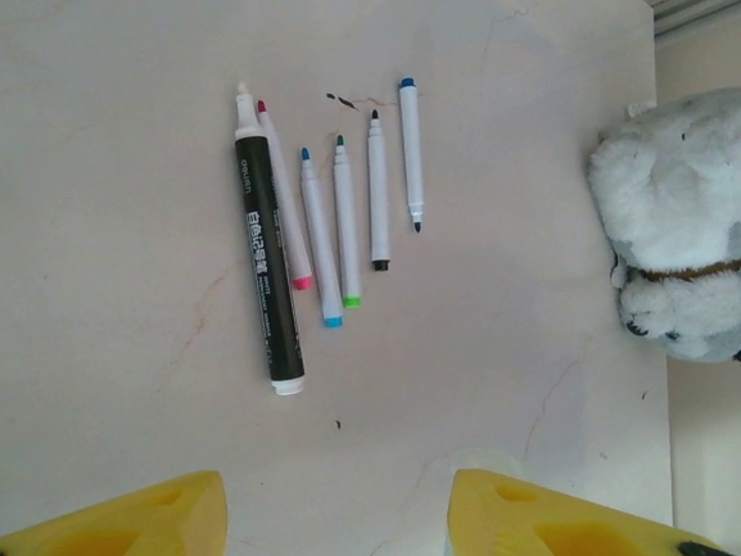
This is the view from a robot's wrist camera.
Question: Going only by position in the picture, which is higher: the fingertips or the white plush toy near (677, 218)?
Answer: the white plush toy near (677, 218)

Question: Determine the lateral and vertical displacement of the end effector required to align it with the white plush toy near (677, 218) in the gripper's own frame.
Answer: right 28.6 centimetres; down 4.3 centimetres

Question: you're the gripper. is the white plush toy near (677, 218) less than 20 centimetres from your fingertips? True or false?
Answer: false

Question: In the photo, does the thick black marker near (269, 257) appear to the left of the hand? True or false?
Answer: true

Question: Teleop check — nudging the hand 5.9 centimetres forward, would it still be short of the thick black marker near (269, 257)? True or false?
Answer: true

